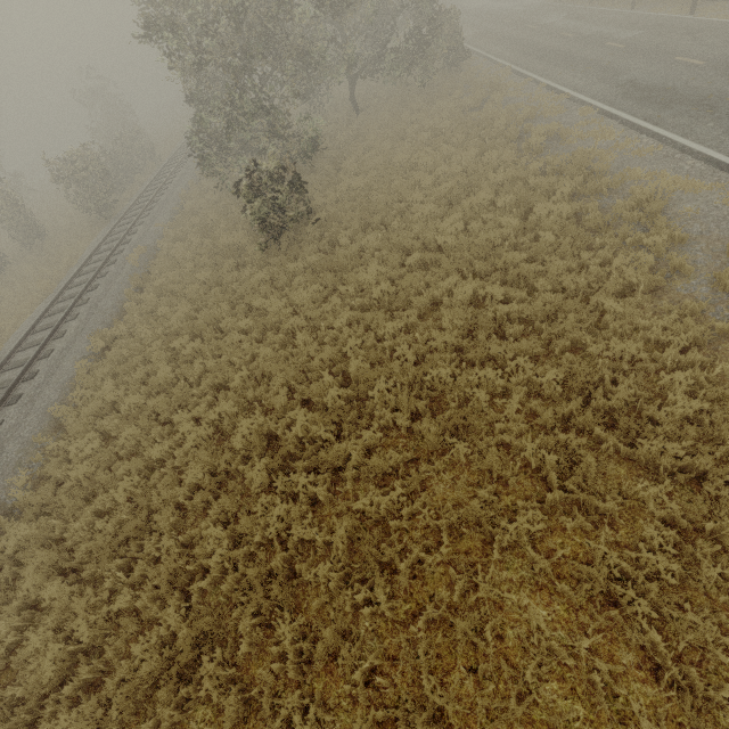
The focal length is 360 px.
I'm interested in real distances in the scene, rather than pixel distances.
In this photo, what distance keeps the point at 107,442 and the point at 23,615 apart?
13.2ft

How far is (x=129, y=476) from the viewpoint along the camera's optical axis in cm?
883

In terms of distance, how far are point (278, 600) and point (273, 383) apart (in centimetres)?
468

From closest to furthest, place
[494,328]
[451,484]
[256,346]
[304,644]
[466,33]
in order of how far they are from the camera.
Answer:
[304,644] → [451,484] → [494,328] → [256,346] → [466,33]

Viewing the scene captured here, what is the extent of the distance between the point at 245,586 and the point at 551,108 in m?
19.8

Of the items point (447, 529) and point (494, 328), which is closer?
point (447, 529)

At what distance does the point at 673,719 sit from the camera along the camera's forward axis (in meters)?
4.03

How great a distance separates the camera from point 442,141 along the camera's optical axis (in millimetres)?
15789

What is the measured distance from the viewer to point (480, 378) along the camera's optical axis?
7.73 m

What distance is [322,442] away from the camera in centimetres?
780

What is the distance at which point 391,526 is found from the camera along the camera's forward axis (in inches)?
247

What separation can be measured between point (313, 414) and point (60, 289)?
15720mm

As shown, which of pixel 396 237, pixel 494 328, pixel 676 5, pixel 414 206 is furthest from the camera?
pixel 676 5

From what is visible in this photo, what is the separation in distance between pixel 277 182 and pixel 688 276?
1240cm

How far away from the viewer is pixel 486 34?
26.9 m

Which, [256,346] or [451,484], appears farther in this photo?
[256,346]

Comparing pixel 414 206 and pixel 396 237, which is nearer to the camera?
pixel 396 237

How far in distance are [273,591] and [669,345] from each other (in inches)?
325

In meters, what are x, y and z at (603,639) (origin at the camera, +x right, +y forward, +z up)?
(3.02, 4.61, -3.48)

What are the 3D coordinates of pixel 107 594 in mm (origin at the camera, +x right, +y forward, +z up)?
(-4597, 6523, -4108)

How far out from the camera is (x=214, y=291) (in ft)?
42.8

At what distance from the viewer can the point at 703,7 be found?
18016 millimetres

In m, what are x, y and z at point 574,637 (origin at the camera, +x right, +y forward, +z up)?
(2.71, 4.70, -3.51)
